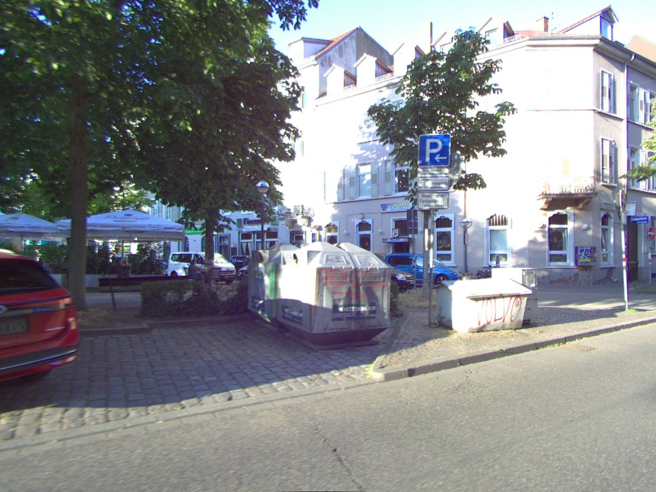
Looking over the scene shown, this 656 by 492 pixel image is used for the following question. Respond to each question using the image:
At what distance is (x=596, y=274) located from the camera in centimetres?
2321

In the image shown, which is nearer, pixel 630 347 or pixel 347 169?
pixel 630 347

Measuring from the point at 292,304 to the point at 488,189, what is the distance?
20.6m

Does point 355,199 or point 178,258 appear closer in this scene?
point 178,258

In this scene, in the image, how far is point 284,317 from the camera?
688 cm

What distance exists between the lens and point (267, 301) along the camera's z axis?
7488 millimetres

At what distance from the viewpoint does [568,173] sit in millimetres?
22894

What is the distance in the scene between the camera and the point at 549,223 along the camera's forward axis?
2329cm

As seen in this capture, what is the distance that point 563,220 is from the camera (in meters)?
23.1

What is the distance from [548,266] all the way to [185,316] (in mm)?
21149

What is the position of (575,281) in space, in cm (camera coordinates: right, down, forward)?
(1332, 182, 2194)

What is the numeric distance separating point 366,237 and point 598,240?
652 inches

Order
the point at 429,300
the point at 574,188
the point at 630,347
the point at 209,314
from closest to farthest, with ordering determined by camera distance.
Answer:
the point at 630,347, the point at 209,314, the point at 429,300, the point at 574,188

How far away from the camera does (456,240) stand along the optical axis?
25199 millimetres

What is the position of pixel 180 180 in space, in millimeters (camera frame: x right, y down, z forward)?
(-3708, -1584, 10106)

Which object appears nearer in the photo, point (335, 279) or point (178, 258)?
point (335, 279)

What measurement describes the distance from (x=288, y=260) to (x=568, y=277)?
21.4 m

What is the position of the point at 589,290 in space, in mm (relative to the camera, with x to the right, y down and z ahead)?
(11008, 1787, 17162)

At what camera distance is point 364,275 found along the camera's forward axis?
21.3 ft

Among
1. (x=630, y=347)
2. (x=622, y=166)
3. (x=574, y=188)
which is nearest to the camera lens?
(x=630, y=347)

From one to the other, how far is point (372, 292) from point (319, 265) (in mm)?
1058

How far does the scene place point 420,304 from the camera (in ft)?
34.5

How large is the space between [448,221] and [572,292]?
10.5 metres
